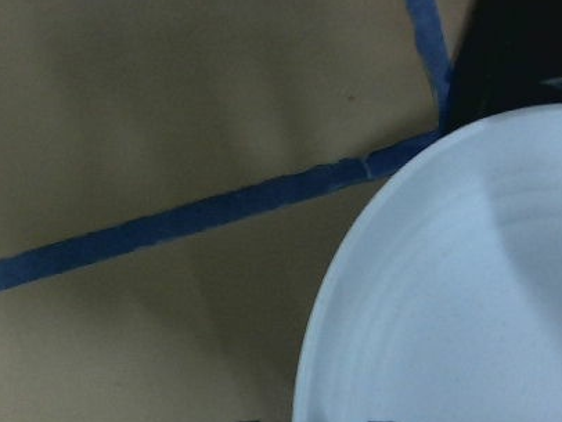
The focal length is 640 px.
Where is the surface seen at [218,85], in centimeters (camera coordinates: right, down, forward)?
(-2.0, -4.0, 20.5)

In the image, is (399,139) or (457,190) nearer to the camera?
(457,190)

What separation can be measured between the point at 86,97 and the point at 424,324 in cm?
12.5

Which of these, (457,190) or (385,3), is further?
(385,3)

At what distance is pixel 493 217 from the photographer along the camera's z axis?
0.197 meters

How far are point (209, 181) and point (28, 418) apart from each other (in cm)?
9.6

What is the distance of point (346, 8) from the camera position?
0.209 metres

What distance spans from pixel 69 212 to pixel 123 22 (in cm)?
6.1

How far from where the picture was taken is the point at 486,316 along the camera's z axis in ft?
0.658

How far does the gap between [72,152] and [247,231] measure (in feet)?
0.198

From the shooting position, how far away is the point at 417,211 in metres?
0.186

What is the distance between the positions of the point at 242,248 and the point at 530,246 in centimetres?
9.0

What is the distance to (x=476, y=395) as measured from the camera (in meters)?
0.200

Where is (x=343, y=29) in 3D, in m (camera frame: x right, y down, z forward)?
(0.020, -0.058, 0.209)

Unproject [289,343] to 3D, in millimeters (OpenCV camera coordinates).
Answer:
(3, 44, 213)

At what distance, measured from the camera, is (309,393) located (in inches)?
6.75

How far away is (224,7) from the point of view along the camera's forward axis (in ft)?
0.667

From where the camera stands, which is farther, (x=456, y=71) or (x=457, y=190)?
(x=456, y=71)

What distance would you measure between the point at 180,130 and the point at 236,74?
25mm

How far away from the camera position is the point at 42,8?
196 mm

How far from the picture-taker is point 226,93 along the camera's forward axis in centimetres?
20.5
